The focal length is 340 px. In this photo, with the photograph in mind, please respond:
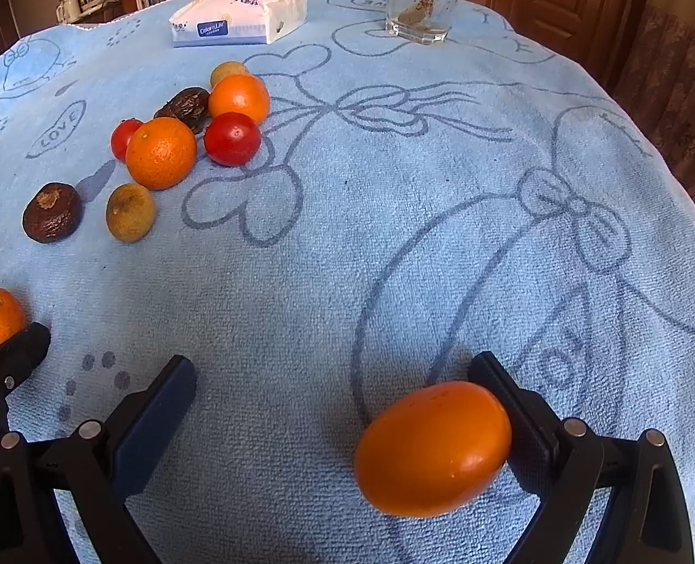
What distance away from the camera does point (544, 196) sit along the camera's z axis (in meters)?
0.153

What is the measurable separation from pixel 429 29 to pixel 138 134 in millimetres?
291

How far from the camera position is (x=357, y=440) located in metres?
0.099

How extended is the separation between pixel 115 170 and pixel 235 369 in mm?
154

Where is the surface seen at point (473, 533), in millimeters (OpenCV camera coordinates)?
(41, 82, 79)

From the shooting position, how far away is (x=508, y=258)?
135 millimetres

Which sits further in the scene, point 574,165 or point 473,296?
point 574,165

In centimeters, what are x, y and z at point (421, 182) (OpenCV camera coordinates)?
(3.6, -4.8, 15.5)

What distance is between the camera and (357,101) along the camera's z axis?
194 mm

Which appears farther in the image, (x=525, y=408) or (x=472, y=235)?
(x=472, y=235)

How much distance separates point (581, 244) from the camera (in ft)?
0.440

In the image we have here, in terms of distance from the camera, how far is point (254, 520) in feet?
0.267

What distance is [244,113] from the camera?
159 mm

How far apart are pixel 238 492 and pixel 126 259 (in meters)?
0.111

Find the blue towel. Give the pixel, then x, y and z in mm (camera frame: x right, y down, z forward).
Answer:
(444,231), at (42, -22, 141)

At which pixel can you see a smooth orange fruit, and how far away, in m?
[433,448], 0.070 m

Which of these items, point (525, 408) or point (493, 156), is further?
point (493, 156)

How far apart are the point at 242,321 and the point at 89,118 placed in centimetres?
25.1

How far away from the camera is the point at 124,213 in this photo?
12.2 cm
